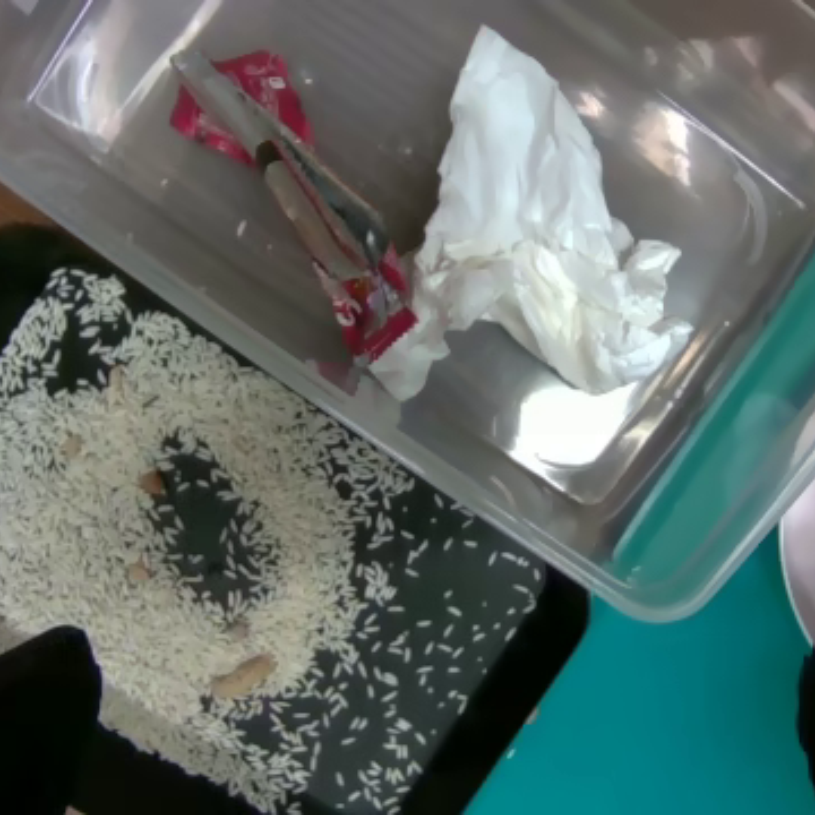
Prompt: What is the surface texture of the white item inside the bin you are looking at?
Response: It is crumpled, with many creases and folds.

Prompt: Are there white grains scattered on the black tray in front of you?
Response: Yes, there are.

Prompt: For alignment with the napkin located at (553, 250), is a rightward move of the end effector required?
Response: Yes

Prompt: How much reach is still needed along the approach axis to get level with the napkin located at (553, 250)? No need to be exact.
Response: The napkin located at (553, 250): 0.19 m.

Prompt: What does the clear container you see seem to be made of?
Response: It seems to be made of transparent plastic.

